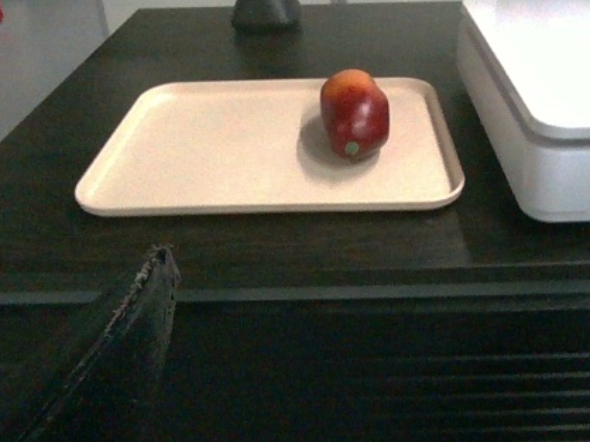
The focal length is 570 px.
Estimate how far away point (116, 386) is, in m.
0.079
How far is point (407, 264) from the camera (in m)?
0.378
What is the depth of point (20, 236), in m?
0.412
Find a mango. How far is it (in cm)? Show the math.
Pixel: (354, 115)
Opposite edges: (323, 125), (388, 102)
Size in pixels = sqrt((388 - 323)^2 + (125 - 102)^2) = 69 px
Real size ≈ 5.9 cm
Depth = focal length * real size / size in pixels = 570 * 5.9 / 69 = 48.7 cm
